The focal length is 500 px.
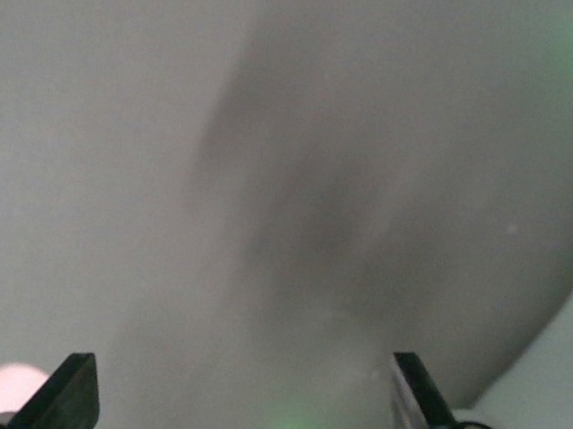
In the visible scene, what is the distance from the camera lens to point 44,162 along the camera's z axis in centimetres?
60.5

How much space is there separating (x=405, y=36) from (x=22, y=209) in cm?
52.7

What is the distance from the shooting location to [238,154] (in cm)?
63.8

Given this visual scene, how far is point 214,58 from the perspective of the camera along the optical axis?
0.580 meters

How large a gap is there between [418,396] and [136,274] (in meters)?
0.621

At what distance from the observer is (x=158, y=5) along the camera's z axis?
0.545 m

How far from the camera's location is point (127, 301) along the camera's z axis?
0.713 meters

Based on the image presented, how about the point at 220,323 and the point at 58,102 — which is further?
the point at 220,323

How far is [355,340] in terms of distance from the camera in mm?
807

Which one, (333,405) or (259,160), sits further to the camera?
(333,405)

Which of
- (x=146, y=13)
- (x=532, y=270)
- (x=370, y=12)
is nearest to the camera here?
(x=146, y=13)

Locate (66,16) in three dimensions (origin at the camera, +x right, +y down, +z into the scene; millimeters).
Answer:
(-244, -221, 536)

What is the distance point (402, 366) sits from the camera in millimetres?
141

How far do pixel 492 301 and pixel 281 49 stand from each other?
0.521 m

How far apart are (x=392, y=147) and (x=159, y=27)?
1.075 feet

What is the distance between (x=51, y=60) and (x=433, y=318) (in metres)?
0.659

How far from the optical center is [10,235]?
2.106ft

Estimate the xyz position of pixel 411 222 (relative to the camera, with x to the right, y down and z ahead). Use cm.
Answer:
(17.8, 1.1, 72.0)

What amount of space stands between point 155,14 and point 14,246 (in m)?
0.356

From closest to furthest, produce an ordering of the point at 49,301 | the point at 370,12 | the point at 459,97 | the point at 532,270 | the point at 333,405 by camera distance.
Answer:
the point at 370,12 → the point at 459,97 → the point at 49,301 → the point at 532,270 → the point at 333,405

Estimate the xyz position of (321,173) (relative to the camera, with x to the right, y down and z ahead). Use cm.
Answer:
(4.6, -5.4, 66.5)

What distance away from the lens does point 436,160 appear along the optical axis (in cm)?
68.0

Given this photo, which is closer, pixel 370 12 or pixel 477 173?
pixel 370 12
